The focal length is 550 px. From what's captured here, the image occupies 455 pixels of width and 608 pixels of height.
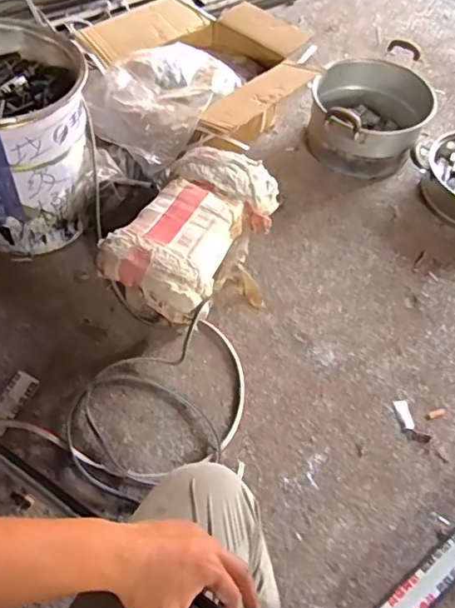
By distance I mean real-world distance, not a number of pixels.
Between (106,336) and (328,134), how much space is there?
2.256 feet

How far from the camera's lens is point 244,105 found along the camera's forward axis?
115.2cm

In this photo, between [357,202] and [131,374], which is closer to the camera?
[131,374]

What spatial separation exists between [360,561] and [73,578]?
1.847 feet

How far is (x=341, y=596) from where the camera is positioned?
33.92 inches

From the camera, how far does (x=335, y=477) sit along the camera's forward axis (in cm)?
94.7

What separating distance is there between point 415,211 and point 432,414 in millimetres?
515

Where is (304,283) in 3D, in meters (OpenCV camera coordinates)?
(0.163, -0.045, 1.170)

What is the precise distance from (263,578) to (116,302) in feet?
1.98

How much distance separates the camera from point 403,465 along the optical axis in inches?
38.40

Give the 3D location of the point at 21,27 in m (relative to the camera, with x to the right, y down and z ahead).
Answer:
(-0.387, -0.520, 0.995)

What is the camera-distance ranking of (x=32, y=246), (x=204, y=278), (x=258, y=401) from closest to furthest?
(x=204, y=278)
(x=258, y=401)
(x=32, y=246)

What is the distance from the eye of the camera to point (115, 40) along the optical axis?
129.0cm

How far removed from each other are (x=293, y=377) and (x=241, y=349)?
0.365 ft

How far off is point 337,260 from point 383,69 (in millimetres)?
563

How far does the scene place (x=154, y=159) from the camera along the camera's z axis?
3.600 feet

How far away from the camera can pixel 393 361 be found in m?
1.08

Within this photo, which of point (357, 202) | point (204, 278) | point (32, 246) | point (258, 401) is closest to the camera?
point (204, 278)

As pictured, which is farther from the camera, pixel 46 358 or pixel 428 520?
pixel 46 358

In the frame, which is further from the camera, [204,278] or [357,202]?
[357,202]

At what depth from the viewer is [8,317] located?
1.03m

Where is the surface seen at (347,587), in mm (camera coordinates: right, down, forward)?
(181, 429, 868)

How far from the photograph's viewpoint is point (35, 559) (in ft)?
1.52
